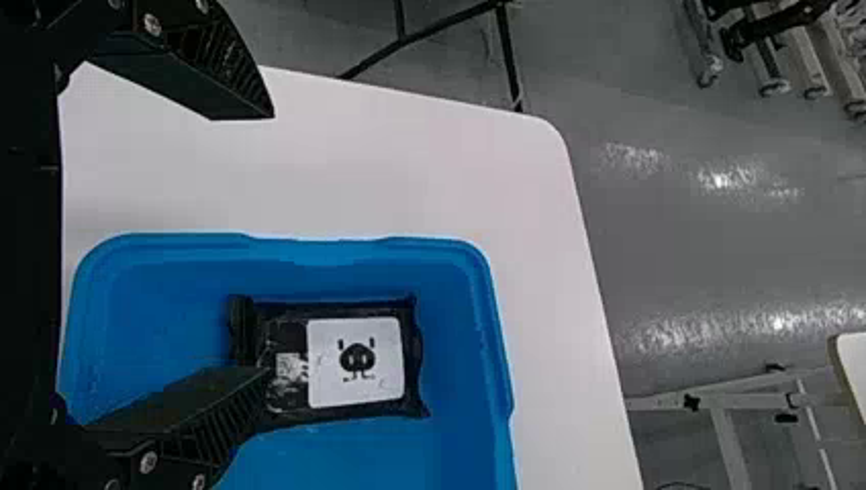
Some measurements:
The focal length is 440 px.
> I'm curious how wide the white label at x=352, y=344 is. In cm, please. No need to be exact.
7
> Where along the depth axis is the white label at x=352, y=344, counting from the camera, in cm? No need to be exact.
31
